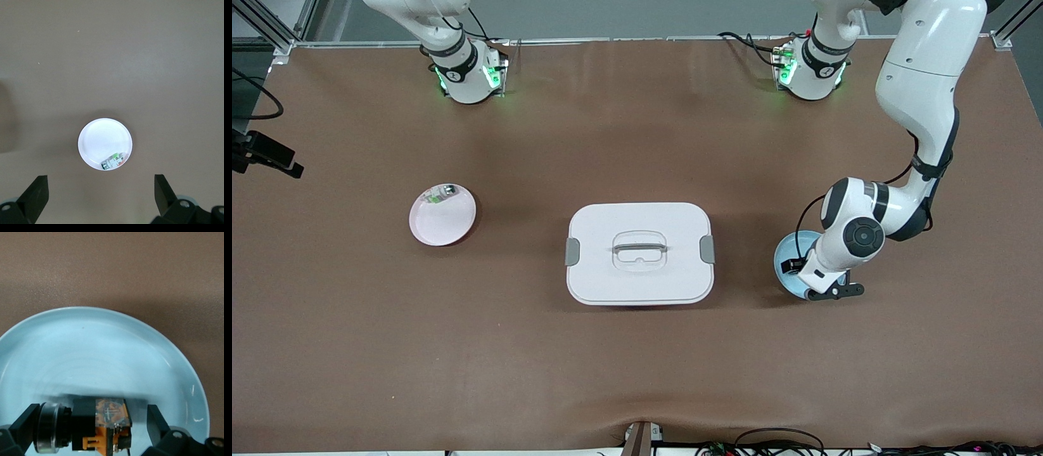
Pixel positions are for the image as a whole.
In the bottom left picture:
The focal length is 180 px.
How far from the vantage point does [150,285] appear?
133mm

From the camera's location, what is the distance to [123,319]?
0.403 feet

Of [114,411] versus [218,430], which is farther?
[218,430]

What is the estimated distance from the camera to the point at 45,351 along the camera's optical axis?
0.143m

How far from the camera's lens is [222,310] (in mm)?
134

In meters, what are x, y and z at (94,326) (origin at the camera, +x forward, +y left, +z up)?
(0.132, 0.013, 0.013)

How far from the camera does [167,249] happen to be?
0.128 meters

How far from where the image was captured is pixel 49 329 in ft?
0.443

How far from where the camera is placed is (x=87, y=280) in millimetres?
135

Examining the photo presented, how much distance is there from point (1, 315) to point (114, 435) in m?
0.129

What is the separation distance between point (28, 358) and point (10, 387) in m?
0.033

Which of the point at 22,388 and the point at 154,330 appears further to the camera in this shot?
the point at 22,388

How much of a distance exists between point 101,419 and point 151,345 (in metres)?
0.062

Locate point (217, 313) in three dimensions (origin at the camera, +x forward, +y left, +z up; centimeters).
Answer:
(13.4, -7.7, 2.2)

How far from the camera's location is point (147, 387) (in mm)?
143

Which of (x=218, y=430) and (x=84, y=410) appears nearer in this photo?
(x=84, y=410)

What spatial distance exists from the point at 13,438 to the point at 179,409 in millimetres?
119
